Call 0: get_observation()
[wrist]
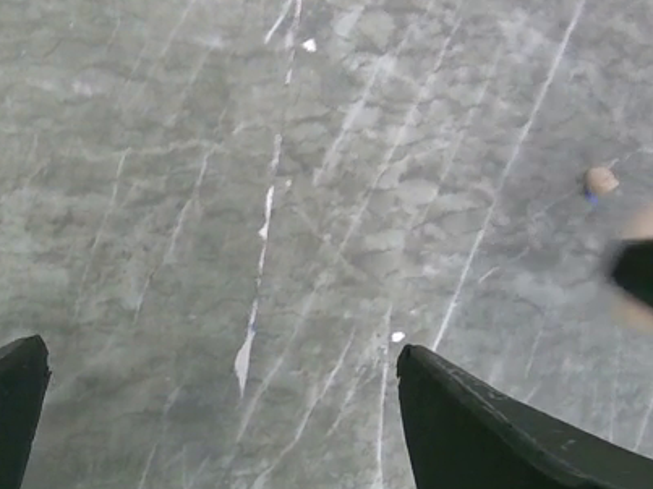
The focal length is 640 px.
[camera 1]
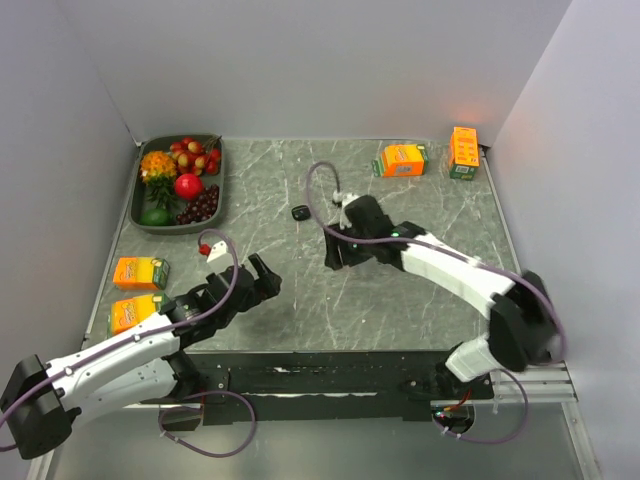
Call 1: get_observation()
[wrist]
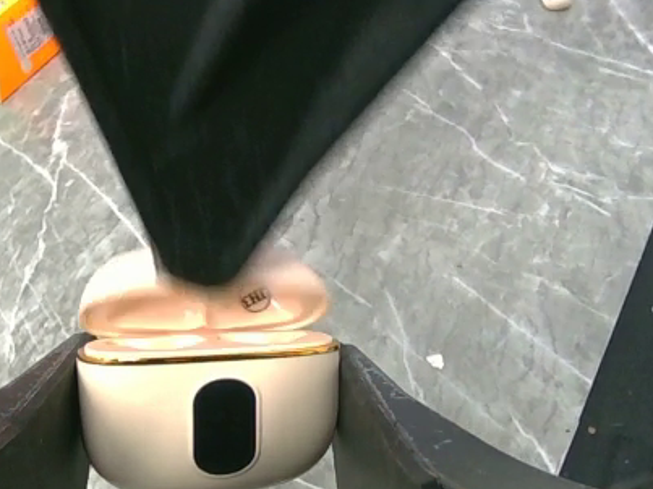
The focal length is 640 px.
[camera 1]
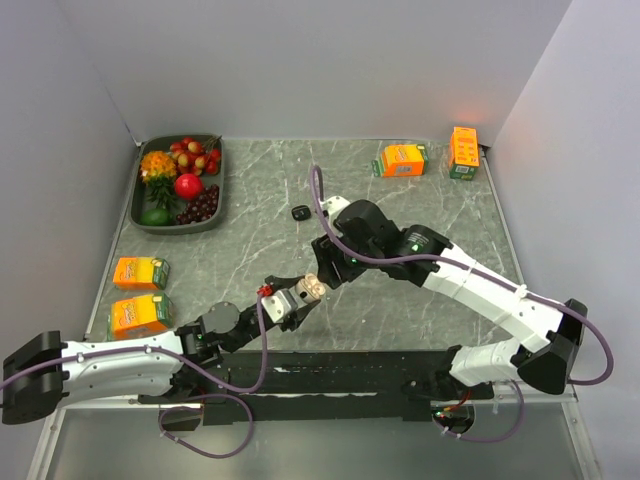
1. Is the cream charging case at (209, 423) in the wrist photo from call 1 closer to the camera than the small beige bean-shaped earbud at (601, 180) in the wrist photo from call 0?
yes
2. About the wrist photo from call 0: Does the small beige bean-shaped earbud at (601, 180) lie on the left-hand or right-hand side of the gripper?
right
